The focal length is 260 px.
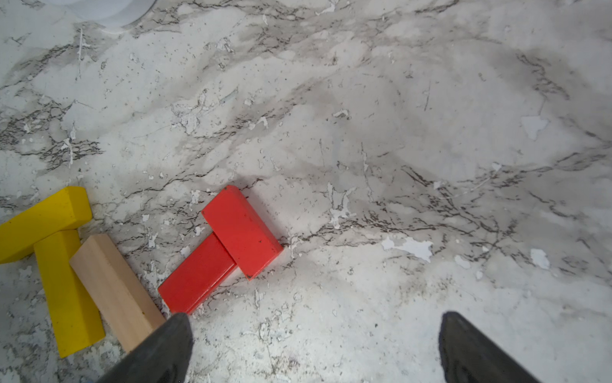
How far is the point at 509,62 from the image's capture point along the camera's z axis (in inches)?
6.80

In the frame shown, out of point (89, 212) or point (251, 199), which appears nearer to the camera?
point (251, 199)

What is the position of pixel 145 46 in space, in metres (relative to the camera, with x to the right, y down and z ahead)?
(-0.144, -0.121, 0.228)

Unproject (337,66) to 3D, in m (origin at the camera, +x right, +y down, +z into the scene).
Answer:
(0.024, -0.090, 0.195)

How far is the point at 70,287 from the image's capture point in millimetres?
215

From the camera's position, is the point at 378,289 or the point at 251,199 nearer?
the point at 378,289

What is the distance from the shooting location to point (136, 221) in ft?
0.731

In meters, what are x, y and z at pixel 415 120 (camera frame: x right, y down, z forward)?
(0.078, -0.047, 0.183)

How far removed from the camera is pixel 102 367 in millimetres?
222

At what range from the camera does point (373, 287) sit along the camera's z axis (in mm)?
183

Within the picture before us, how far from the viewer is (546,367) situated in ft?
0.528

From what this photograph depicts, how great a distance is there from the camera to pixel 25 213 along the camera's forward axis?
226mm

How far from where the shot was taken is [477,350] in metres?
0.078

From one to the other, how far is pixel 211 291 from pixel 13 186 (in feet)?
0.751

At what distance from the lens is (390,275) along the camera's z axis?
0.594ft

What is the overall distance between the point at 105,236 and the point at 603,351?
1.177 feet

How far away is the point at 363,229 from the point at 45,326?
0.953ft

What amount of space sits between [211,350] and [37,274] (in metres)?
0.182

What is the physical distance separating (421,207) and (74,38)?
0.342 metres

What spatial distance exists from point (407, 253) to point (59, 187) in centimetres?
30.7

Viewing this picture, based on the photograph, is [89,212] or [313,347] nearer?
[313,347]
